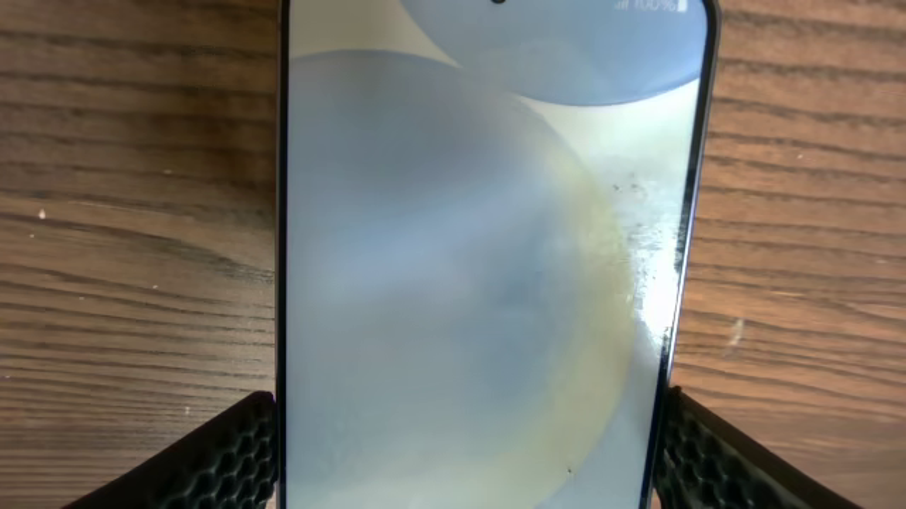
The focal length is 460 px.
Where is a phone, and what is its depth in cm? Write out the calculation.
Location: (491, 119)
Edges: (279, 254), (685, 254)
Size in pixels = 685 - 279 = 406 px
True size ≈ 7.4 cm
Depth = focal length * true size / size in pixels = 460 * 7.4 / 406 = 8.4 cm
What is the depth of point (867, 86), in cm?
11.2
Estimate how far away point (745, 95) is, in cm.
10.8
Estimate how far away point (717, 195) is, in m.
0.122
